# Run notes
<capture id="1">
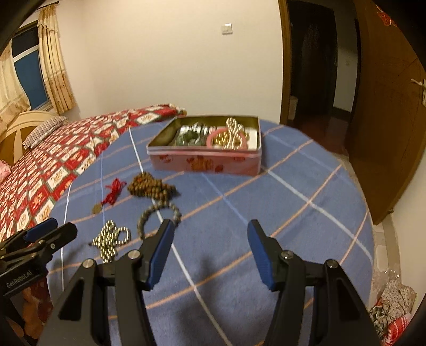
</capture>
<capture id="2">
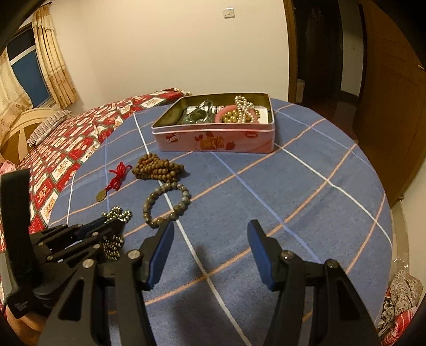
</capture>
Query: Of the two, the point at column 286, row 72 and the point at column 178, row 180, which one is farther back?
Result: The point at column 286, row 72.
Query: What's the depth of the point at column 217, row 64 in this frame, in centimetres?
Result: 113.2 cm.
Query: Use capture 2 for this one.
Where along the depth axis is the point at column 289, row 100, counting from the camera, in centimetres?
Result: 115.2 cm.
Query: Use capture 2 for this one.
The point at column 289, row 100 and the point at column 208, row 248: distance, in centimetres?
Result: 143.9 cm.
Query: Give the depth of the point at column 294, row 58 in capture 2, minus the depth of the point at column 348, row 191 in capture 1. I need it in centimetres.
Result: 67.0 cm.
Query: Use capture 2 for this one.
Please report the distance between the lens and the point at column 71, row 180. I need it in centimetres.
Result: 26.2 cm.
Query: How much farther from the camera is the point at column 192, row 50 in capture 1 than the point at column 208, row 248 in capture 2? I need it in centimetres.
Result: 93.5 cm.
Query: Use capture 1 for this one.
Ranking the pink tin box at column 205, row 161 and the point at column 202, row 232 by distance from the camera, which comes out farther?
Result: The pink tin box at column 205, row 161.
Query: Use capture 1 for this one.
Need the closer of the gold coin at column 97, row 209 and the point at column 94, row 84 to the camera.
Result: The gold coin at column 97, row 209.
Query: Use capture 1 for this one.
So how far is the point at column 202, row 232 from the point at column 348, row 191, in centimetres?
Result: 23.3 cm.
